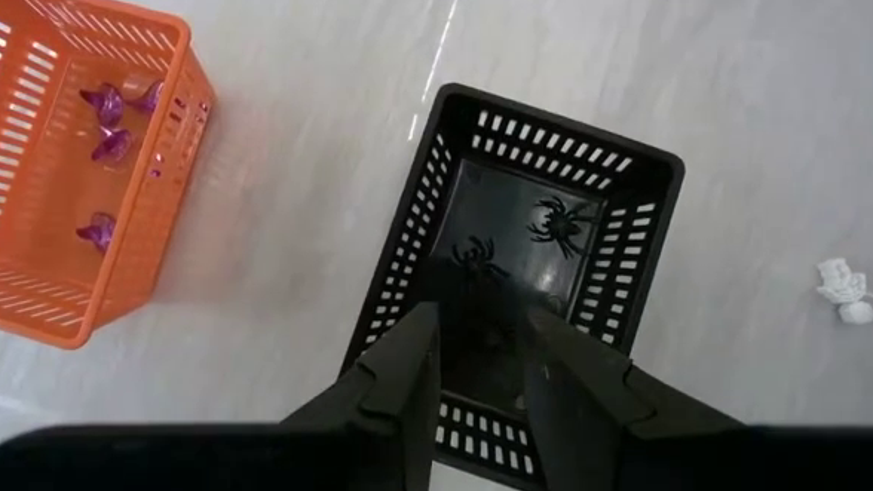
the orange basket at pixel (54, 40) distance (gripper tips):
29.0 centimeters.
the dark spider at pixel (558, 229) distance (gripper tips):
15.7 centimeters.
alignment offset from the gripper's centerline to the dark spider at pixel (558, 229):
Right: 5.4 centimeters, then down: 2.6 centimeters.
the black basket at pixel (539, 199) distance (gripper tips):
15.9 centimeters.
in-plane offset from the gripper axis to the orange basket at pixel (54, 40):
Left: 21.6 centimeters, then up: 6.9 centimeters.
